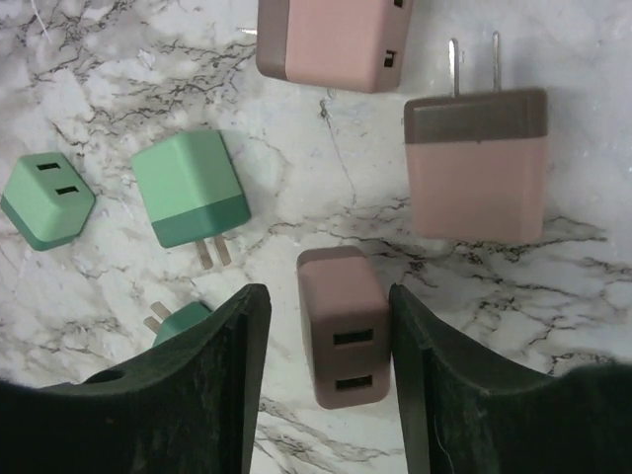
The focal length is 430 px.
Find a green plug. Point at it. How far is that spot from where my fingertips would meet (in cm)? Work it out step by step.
Where the fingertips would meet: pixel (327, 294), depth ≈ 14.9 cm
Green plug: pixel (188, 183), depth ≈ 18.0 cm
Forward = object depth - fingertip depth = 18.0 - 14.9 = 3.1 cm
Right of the fingertips ≈ -6.0 cm
Down from the fingertips ≈ -4.3 cm
Straight-line distance = sqrt(forward^2 + right^2 + down^2) = sqrt(3.1^2 + (-6.0)^2 + (-4.3)^2) = 8.0 cm
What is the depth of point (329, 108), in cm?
17.0
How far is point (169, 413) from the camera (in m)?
0.065
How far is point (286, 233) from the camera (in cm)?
19.9
